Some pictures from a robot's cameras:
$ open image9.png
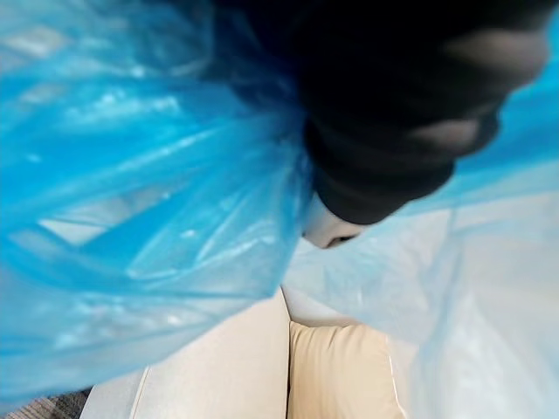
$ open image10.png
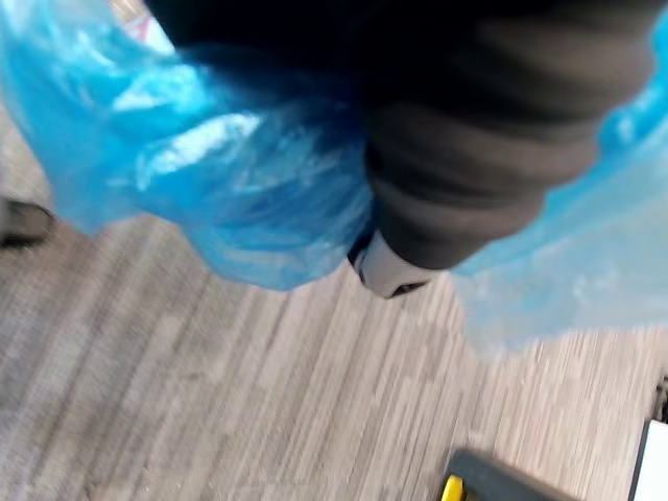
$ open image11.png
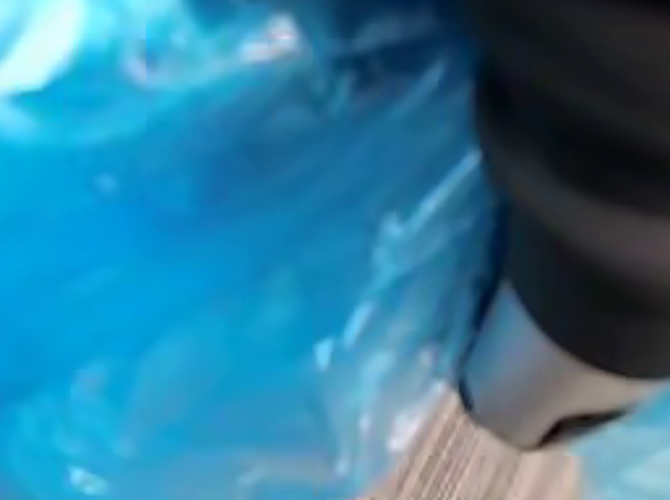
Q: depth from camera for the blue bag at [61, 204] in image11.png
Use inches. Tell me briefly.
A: Estimated at 3.2 in.
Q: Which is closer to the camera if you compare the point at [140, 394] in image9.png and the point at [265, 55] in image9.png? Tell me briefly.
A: The point at [265, 55] in image9.png, I think.
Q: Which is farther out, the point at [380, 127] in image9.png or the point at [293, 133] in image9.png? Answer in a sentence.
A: The point at [293, 133] in image9.png, it's more distant.
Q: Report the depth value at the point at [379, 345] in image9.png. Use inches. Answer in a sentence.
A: The point at [379, 345] in image9.png sits about 30.7 in away.
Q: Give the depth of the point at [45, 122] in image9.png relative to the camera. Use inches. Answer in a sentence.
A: That's 3.2 in.
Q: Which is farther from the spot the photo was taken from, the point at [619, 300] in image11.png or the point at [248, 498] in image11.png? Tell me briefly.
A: Probably the point at [248, 498] in image11.png.
